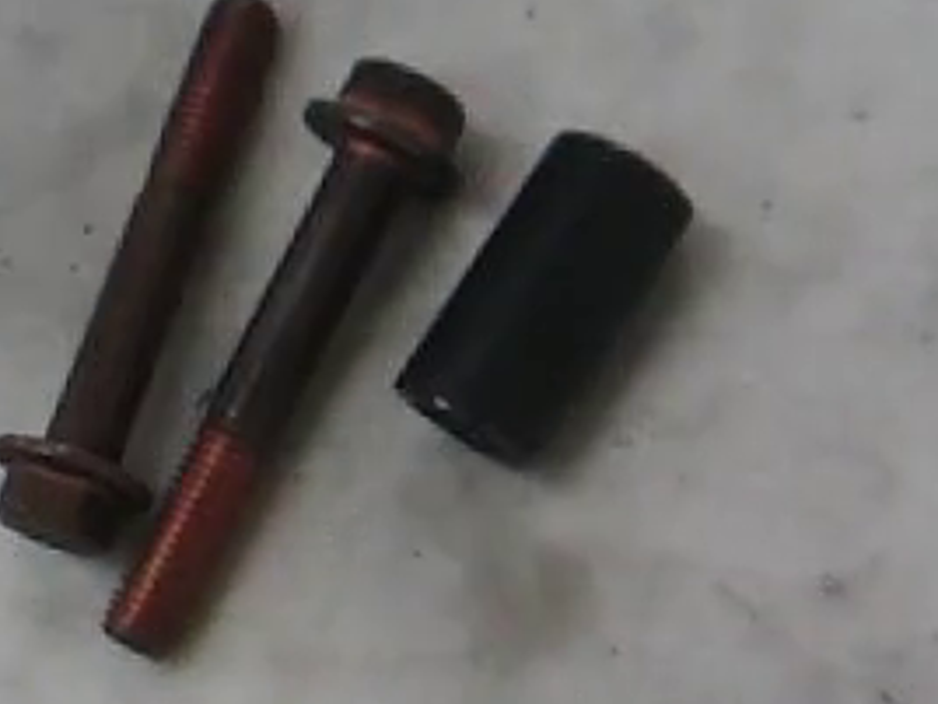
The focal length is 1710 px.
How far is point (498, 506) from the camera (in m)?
0.198
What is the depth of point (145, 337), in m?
0.216
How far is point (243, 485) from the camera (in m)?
0.204
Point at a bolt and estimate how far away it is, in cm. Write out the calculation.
Pixel: (390, 131)
Endpoints: (184, 640), (410, 71)
Apparent size = sqrt((410 - 184)**2 + (640 - 71)**2) = 612 px
Actual size ~ 7.3 cm
Depth = focal length * actual size / apparent size = 1710 * 7.3 / 612 = 20.4 cm
